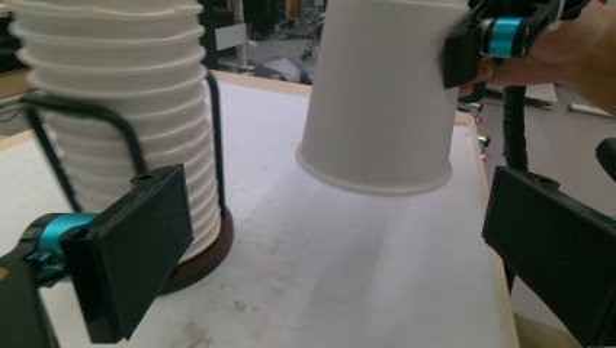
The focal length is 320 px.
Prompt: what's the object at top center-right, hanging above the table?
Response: It's a white cup held upside down.

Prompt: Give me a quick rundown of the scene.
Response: A stack of white cups sits in a dark wire holder on a white tabletop, and another white cup is held up over the table at the upper right by a black gripper with a hand near it. Black gripper jaws with teal parts frame the left and right edges. The background is a cluttered indoor room with a grey floor.

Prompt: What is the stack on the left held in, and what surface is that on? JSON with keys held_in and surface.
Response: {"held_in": "dark wire holder with a round brown base", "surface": "white tabletop"}

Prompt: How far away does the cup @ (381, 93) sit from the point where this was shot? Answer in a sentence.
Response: Measured from the camera, the cup @ (381, 93) is 0.142 metres away.

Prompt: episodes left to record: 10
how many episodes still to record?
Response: 10 episodes

